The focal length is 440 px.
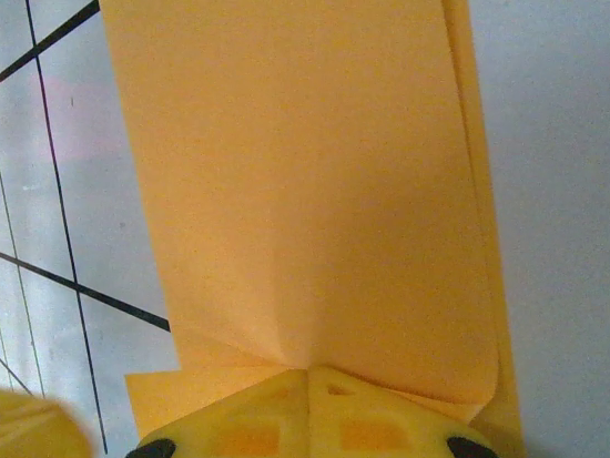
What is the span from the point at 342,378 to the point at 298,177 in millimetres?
40

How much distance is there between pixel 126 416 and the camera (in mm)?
178

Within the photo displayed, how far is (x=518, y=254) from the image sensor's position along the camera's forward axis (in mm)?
61

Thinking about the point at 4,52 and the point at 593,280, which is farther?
the point at 4,52

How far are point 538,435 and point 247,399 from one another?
45mm

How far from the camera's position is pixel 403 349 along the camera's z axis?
77 millimetres

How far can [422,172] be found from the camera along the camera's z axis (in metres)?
0.069

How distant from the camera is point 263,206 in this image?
96mm

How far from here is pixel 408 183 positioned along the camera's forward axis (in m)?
0.071

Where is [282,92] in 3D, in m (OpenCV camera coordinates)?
(-0.004, -0.027, 0.086)

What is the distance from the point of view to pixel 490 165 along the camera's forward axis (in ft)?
0.201

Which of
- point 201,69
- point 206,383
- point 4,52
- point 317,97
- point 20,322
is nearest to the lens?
point 317,97

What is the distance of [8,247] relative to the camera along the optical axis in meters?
0.271

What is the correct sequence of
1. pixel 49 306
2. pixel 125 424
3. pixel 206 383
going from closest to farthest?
pixel 206 383 < pixel 125 424 < pixel 49 306

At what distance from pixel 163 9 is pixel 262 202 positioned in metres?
0.057

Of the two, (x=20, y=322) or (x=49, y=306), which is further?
(x=20, y=322)

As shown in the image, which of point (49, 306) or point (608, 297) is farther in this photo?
point (49, 306)

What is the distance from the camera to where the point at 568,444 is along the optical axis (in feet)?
0.200

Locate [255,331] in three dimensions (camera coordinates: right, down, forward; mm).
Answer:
(-12, 25, 105)

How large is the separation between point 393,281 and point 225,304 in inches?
2.05

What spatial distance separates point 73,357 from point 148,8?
0.176 metres

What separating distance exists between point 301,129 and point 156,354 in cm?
10.1

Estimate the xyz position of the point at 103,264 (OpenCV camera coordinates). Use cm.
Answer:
(-7.7, 1.4, 16.6)
